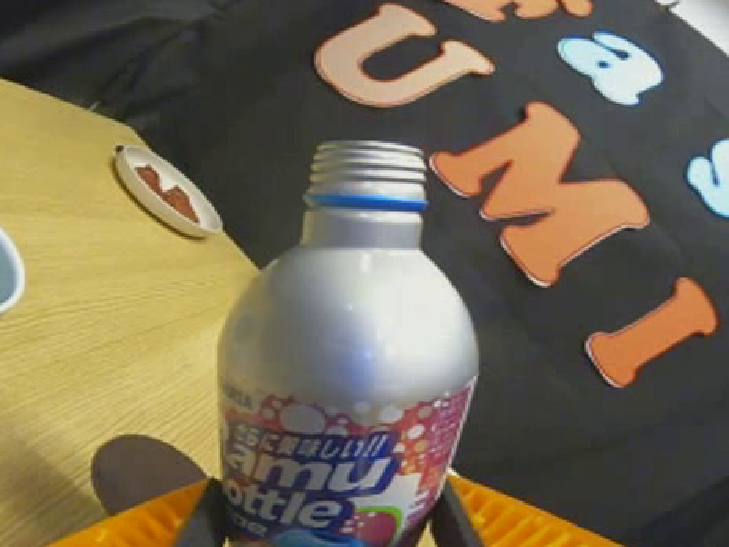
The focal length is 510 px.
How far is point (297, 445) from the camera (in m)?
0.11
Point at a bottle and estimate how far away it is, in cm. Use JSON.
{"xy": [346, 382], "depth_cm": 10.4}
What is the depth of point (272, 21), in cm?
94.1
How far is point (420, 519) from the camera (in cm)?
12.6
